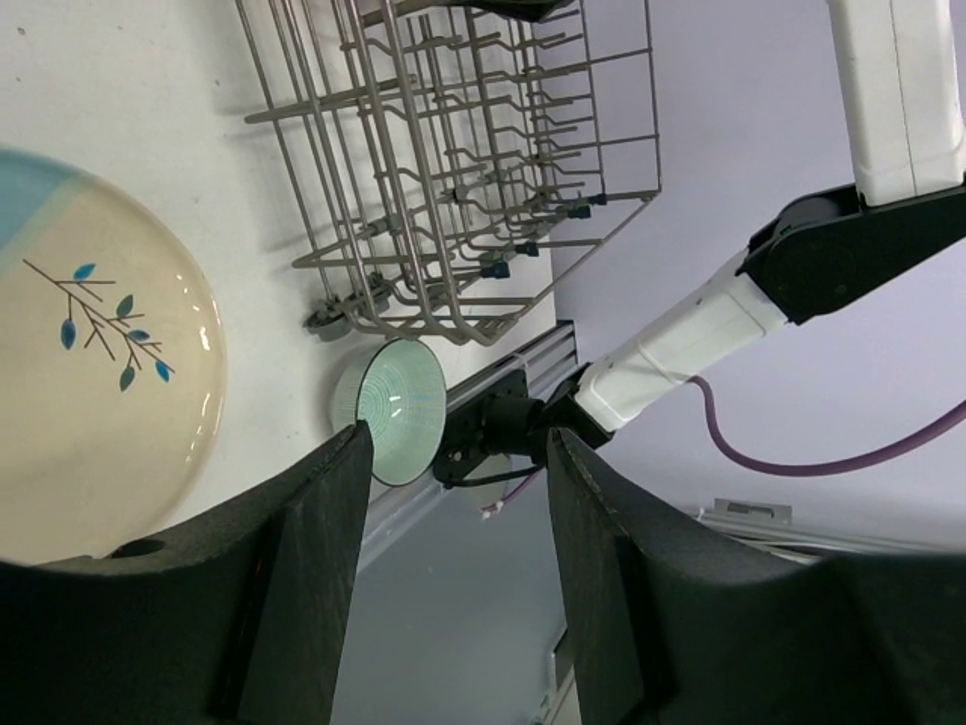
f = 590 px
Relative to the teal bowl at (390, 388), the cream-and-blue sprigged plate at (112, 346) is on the left in the image.
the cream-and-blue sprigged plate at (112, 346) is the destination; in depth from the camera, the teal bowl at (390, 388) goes closer
